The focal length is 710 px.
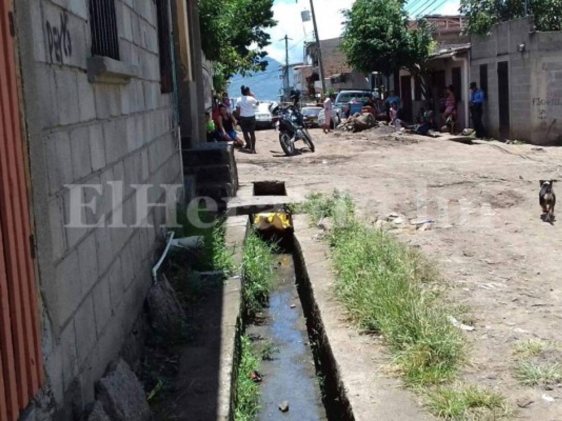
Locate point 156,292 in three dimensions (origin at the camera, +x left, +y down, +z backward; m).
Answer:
(0.85, 0.56, -4.86)

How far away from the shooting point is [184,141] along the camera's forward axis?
377 inches

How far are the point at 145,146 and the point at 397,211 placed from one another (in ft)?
15.7

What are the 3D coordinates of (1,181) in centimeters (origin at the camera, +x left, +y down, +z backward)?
(90, -9, -228)

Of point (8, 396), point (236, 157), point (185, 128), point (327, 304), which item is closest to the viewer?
point (8, 396)

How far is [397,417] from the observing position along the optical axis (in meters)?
3.42

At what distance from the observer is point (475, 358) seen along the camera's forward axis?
410 centimetres

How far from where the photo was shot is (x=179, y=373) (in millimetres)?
4141

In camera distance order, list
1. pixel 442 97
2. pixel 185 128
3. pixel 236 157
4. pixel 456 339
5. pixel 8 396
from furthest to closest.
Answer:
pixel 442 97 > pixel 236 157 > pixel 185 128 > pixel 456 339 > pixel 8 396

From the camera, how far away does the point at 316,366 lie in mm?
5215

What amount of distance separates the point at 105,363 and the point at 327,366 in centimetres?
165

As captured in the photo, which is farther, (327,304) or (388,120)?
(388,120)

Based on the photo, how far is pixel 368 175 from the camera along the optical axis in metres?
12.7

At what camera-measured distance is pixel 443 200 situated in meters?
10.1

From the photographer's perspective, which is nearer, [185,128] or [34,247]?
[34,247]

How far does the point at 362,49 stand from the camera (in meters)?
24.6

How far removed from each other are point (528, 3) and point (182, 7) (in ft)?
47.3

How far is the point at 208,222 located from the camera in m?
7.74

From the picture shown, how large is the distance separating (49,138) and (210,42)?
15191 millimetres

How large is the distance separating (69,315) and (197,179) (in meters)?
6.18

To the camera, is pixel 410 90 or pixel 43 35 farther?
pixel 410 90

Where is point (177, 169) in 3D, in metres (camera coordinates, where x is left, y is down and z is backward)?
(1.14, -0.45, -7.78)

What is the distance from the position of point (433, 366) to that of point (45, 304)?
214 centimetres
